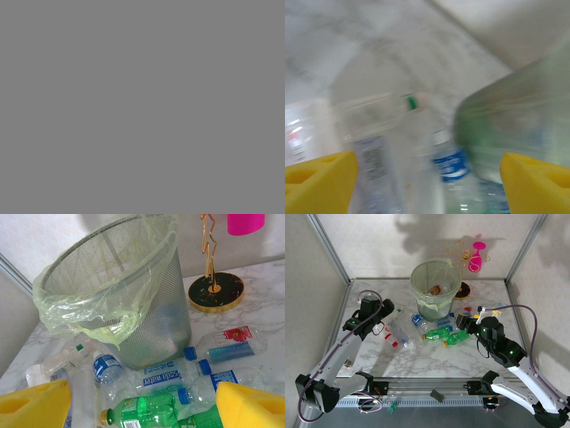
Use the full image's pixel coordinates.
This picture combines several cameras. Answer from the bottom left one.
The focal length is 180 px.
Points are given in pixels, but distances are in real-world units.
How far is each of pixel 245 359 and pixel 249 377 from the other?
0.278 ft

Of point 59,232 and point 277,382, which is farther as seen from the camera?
point 59,232

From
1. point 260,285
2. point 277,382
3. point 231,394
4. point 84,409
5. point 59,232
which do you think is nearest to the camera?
point 231,394

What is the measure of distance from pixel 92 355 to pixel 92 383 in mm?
125

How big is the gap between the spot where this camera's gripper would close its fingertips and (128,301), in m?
0.149

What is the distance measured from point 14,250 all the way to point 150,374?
751mm

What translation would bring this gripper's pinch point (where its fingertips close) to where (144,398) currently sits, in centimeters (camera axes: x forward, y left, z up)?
(25.8, -0.4, -11.7)

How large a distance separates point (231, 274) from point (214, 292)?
0.288 ft

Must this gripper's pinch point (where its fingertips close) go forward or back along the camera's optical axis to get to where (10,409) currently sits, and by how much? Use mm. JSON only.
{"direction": "back", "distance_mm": 22}

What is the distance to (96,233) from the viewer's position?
39.9cm

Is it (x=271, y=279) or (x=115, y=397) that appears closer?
(x=115, y=397)

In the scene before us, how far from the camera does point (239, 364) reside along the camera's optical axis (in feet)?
1.226

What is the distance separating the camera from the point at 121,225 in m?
0.390

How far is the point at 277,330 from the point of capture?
15.34 inches

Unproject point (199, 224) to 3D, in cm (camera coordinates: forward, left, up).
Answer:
(50.8, -16.6, 28.5)

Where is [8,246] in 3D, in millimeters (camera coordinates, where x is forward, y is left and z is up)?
(694, 534, 304)

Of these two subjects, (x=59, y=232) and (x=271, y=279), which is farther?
(x=59, y=232)

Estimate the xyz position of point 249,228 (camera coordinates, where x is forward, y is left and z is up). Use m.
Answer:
(0.415, -0.255, 0.224)

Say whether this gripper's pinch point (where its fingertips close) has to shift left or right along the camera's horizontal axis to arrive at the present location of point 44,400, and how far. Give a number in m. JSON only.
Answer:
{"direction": "left", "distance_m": 0.041}

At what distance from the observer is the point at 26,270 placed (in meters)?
0.778

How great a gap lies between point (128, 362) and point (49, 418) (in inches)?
13.05

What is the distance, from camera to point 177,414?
333mm

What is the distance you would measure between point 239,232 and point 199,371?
35.3 cm

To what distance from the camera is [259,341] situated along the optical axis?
0.345 metres

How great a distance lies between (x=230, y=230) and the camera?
0.442 meters

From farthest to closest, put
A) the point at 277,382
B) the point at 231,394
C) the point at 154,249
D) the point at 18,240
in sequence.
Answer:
the point at 18,240
the point at 277,382
the point at 154,249
the point at 231,394

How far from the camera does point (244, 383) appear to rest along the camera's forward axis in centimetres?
30.1
